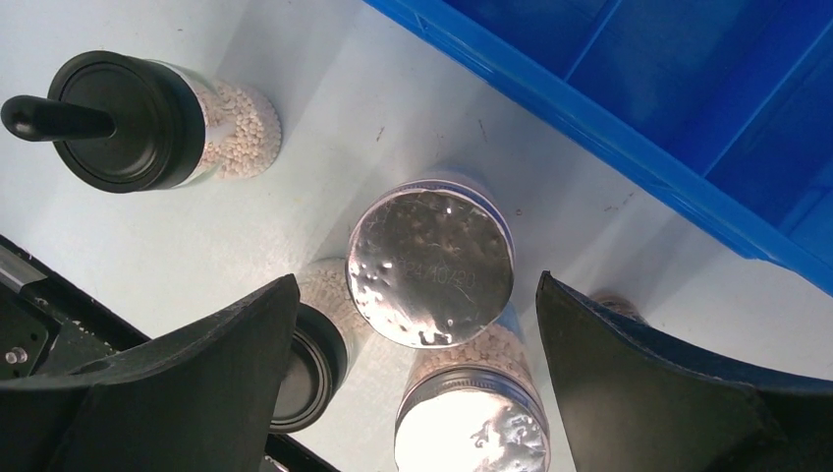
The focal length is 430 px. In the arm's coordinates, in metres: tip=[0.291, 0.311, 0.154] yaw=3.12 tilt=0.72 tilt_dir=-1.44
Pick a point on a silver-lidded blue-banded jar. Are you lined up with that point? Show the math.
Silver-lidded blue-banded jar: pixel (429, 266)
Spot straight below the gripper: (415, 284)
Error right in the picture ≈ 0.006 m
Error up in the picture ≈ 0.008 m
Picture right, in the arm's axes = (cos(yaw), sin(yaw)) = (cos(3.12), sin(3.12)) = (-1.000, 0.022)
Picture up, in the arm's axes = (-sin(yaw), cos(yaw)) = (-0.022, -1.000)
Move = error right × picture right + error up × picture up = 0.006 × (-1.000, 0.022) + 0.008 × (-0.022, -1.000) = (-0.006, -0.008) m
Goal = tip + move = (0.291, 0.311) + (-0.006, -0.008) = (0.285, 0.303) m
Distance to move = √((-0.006)² + (-0.008)²) = 0.010 m
Lined up (within 0.02 m)? 0.010 < 0.02, so yes
